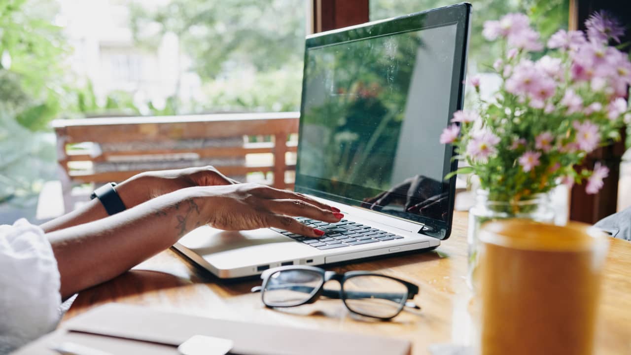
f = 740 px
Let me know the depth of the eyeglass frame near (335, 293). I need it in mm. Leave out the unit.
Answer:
668
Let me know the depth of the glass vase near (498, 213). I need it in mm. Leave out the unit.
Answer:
623
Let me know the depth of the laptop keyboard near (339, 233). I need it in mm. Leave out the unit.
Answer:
825
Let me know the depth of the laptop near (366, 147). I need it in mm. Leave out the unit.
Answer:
936
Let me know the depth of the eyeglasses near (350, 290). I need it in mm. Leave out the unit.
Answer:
652
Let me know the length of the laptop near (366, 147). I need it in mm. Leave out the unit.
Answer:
412
